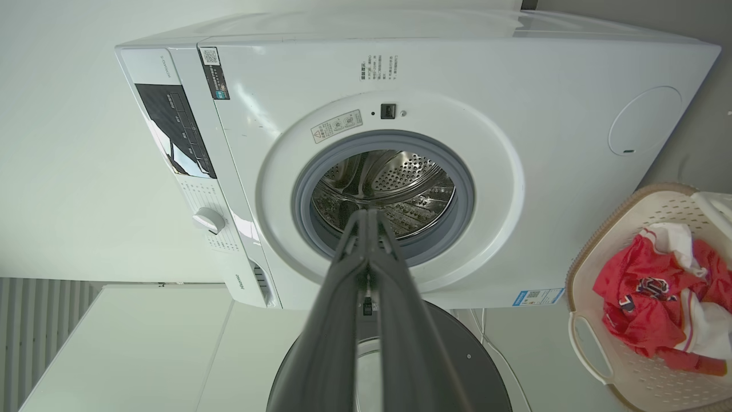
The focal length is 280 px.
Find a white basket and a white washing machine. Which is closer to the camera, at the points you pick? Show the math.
White basket: at (654, 388), depth ≈ 38.5 cm
White washing machine: at (478, 121), depth ≈ 42.5 cm
Compare the depths: 38.5 < 42.5
Closer: white basket
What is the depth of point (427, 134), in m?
0.45
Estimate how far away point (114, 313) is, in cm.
149.6
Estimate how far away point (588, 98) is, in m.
0.39
